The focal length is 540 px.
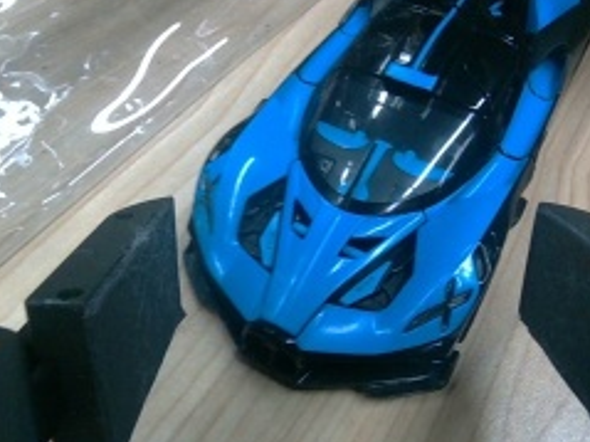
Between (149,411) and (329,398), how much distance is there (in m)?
0.039

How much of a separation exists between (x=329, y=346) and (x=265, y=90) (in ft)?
0.310

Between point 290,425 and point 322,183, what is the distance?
0.171 feet

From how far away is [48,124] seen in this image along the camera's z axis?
0.166m

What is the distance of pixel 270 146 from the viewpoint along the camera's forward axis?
126 millimetres

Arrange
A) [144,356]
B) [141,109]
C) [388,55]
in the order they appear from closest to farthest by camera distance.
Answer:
[144,356], [388,55], [141,109]

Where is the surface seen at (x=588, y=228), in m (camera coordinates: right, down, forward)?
(0.046, 0.001, 0.082)

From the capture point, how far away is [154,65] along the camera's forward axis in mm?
180

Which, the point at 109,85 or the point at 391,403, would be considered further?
the point at 109,85

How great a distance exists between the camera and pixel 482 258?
0.112m

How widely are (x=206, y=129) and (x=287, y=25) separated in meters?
0.056

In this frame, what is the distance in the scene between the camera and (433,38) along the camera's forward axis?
0.136 metres

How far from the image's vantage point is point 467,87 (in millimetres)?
128

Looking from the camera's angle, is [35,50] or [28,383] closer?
[28,383]

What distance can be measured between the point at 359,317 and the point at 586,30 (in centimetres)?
10.0

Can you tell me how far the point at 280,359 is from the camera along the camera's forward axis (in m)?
0.111

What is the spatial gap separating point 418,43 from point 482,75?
0.018 m

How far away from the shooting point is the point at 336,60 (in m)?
0.136

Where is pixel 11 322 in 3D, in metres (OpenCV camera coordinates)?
(-0.068, 0.024, 0.128)

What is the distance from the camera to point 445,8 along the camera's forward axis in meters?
0.142

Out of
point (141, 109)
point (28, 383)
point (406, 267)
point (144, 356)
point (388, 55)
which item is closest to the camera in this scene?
point (28, 383)

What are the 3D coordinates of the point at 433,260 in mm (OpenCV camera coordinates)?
(29, 8, 111)
